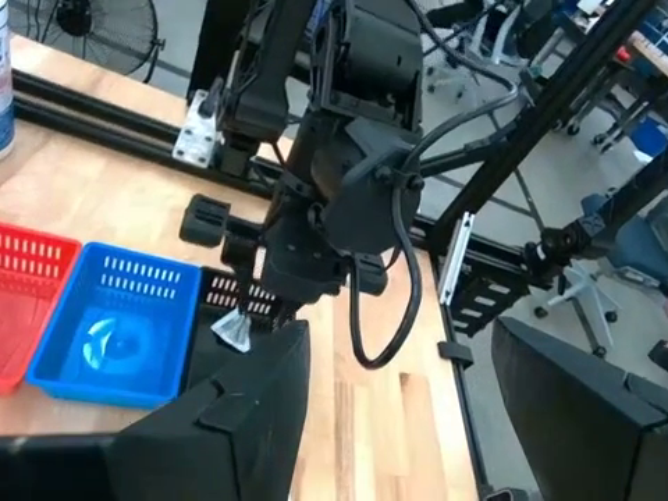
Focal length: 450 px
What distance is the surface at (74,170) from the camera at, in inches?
~22.9 in
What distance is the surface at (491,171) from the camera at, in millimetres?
~663 mm
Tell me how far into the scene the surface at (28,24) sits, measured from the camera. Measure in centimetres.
~167.3 cm
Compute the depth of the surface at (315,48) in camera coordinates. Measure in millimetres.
~315 mm
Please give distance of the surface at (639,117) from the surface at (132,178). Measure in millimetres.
~4441 mm
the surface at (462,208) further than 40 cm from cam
Yes
